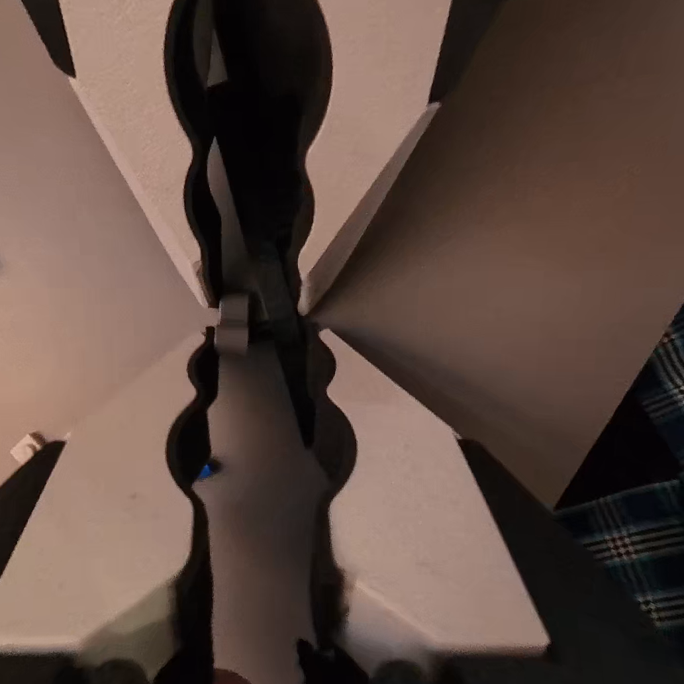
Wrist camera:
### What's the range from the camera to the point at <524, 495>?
I'd estimate 86 millimetres.

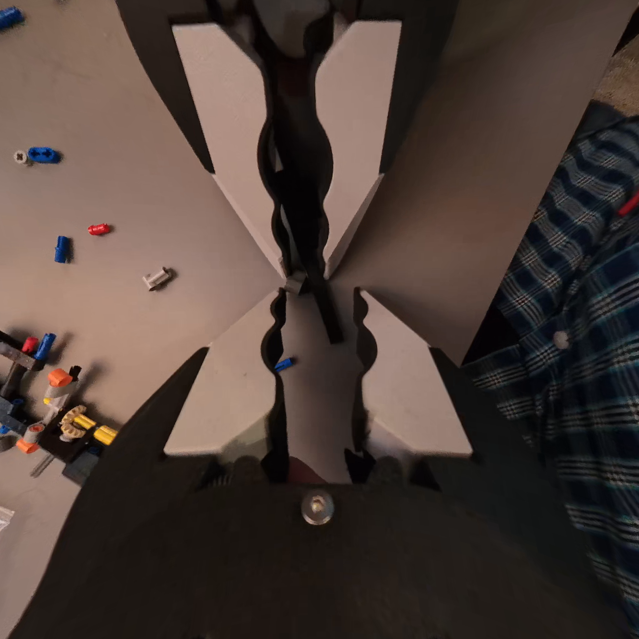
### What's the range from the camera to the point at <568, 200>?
I'd estimate 183 millimetres.

